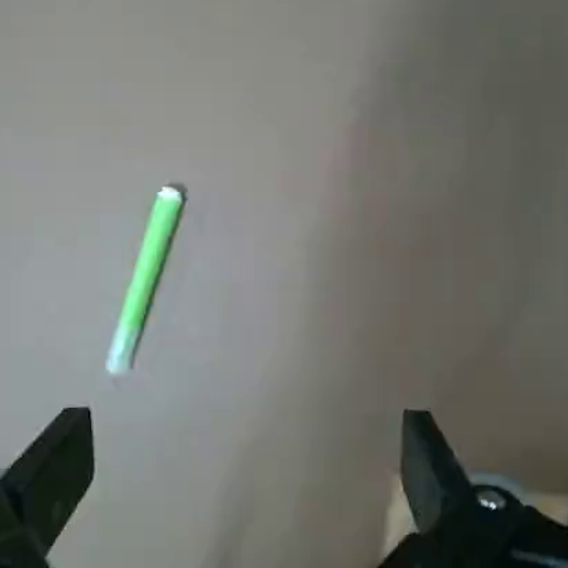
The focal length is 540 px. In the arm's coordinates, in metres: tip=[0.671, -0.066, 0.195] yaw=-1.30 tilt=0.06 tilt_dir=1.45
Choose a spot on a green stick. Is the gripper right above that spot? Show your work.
Green stick: pixel (145, 277)
Spot straight below the gripper: (287, 294)
Gap right in the picture: about -0.089 m
Gap up in the picture: about 0.011 m
Picture right, in the arm's axes = (cos(yaw), sin(yaw)) = (cos(-1.30), sin(-1.30)) = (0.267, -0.964)
Picture up, in the arm's axes = (-sin(yaw), cos(yaw)) = (0.964, 0.267)
Move = gap right * picture right + gap up * picture up = -0.089 * (0.267, -0.964) + 0.011 * (0.964, 0.267) = (-0.013, 0.089) m
New position = tip + move = (0.671, -0.066) + (-0.013, 0.089) = (0.658, 0.023) m
Distance to move = sqrt((-0.013)^2 + 0.089^2) = 0.090 m
Lined up (within 0.02 m)? 0.090 >= 0.02, so no
